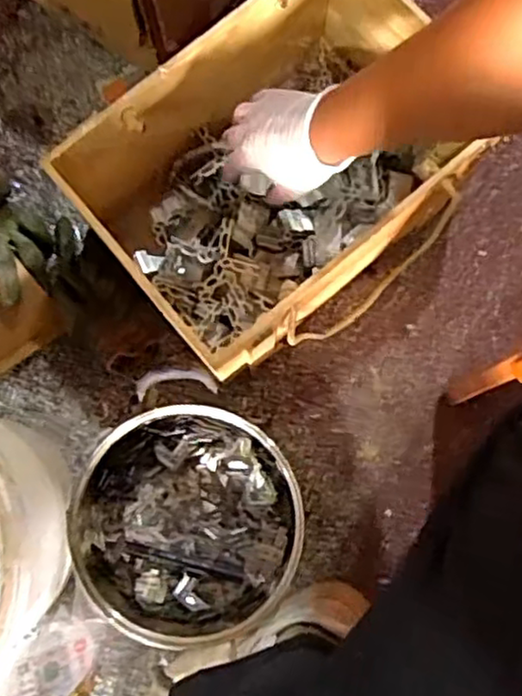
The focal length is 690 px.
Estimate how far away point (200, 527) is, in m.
0.688
